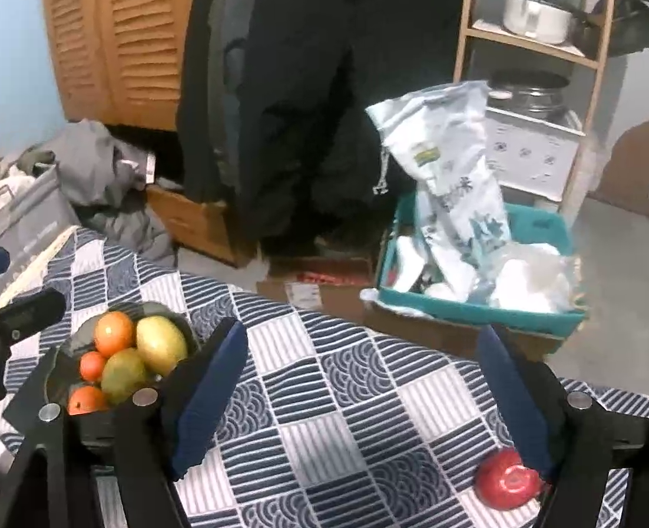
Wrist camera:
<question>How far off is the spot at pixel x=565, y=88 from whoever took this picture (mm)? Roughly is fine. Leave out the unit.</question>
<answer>612</answer>
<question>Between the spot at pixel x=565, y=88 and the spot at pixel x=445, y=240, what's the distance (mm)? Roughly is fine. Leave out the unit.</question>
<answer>483</answer>
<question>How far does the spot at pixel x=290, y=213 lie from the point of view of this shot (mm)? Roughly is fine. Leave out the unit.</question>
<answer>698</answer>
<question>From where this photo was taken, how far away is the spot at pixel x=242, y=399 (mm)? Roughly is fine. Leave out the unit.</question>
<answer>401</answer>
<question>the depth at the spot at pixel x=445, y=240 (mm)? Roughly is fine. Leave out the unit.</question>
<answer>580</answer>
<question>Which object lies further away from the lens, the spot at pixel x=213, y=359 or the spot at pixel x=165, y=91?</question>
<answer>spot at pixel x=165, y=91</answer>
